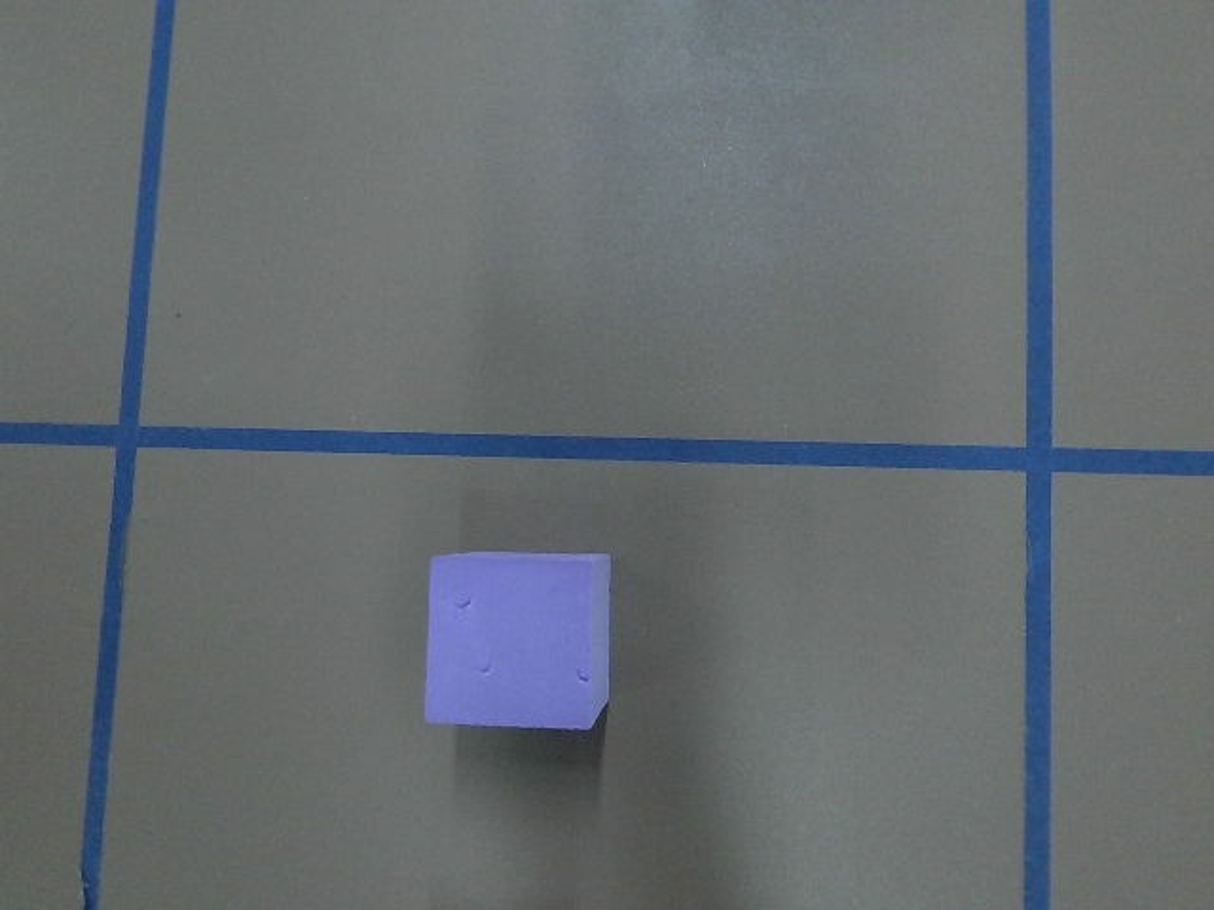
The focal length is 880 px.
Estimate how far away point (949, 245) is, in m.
0.371
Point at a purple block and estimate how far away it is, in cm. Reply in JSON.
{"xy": [516, 649], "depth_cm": 31.8}
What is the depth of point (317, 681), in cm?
38.6
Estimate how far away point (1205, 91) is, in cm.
36.4
